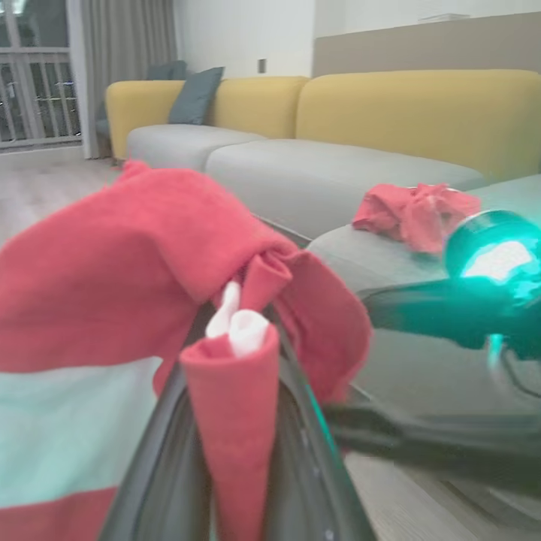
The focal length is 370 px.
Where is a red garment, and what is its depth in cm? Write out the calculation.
Position in the image: (418, 213)
Edges: (405, 244), (427, 185)
Apparent size = sqrt((427 - 405)**2 + (244 - 185)**2) = 63 px
Actual size ~ 11.2 cm
Depth = focal length * actual size / apparent size = 370 * 11.2 / 63 = 65.8 cm
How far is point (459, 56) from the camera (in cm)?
171.1
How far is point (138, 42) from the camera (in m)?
3.620
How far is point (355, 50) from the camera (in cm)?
221.1
